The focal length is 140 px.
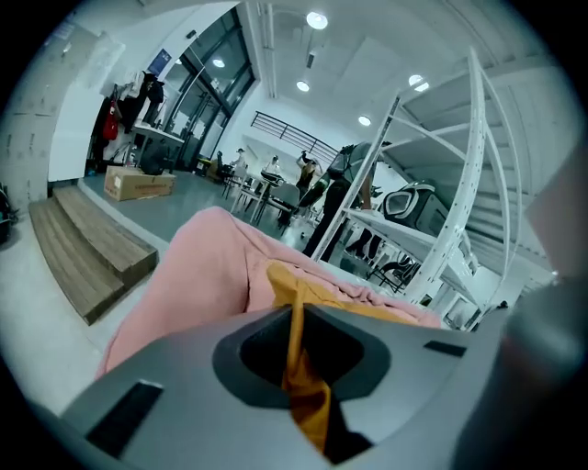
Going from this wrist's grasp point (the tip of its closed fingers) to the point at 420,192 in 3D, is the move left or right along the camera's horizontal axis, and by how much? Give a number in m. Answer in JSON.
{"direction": "right", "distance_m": 0.440}

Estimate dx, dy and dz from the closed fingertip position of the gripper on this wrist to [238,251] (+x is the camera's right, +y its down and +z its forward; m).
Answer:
(-0.089, -0.031, 0.081)

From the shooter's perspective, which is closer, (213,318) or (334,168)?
(213,318)

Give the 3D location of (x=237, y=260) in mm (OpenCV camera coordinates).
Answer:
(-80, 35, 185)

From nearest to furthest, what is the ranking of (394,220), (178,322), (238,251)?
(178,322), (238,251), (394,220)

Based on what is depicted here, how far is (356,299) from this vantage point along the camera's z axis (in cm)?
22.3

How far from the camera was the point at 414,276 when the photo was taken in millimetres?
246

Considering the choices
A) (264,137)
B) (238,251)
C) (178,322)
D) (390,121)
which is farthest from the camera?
(264,137)

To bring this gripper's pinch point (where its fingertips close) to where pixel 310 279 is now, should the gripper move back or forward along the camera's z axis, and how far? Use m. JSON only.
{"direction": "forward", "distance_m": 0.112}

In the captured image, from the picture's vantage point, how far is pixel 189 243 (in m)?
0.15

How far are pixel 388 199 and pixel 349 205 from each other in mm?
224

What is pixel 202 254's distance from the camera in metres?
0.15

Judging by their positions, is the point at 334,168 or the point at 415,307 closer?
the point at 415,307

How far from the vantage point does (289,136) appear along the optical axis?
4.74 m

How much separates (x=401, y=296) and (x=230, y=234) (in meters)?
0.37

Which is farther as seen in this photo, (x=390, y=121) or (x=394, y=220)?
(x=390, y=121)

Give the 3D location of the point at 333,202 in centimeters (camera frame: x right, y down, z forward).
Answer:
(34.1, -29.8, 119.6)

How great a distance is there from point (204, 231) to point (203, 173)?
519.4cm

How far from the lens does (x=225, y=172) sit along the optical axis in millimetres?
3971

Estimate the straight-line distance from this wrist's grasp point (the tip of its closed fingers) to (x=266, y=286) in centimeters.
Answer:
10.2

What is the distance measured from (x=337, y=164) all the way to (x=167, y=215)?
180.9 centimetres

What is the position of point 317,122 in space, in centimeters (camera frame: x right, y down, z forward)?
(87.6, -440.0, 446.8)

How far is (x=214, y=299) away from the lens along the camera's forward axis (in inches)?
5.75

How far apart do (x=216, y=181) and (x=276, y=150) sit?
8.435 feet

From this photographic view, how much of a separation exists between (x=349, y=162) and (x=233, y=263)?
132.9cm

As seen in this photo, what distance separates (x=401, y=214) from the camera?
433 millimetres

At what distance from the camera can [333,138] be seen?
4.62 m
